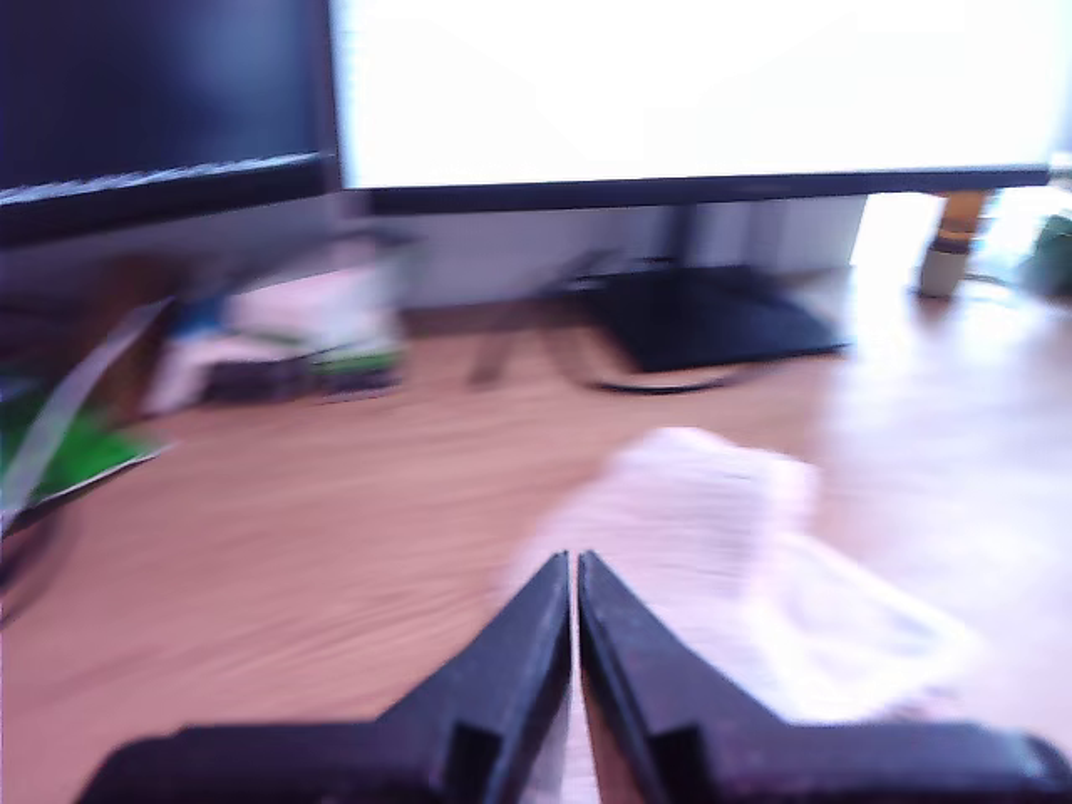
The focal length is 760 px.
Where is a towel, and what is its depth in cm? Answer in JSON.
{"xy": [721, 536], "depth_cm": 36.6}
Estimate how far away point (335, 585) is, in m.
0.324
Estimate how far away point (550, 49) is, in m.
0.447
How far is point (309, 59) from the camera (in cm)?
40.7
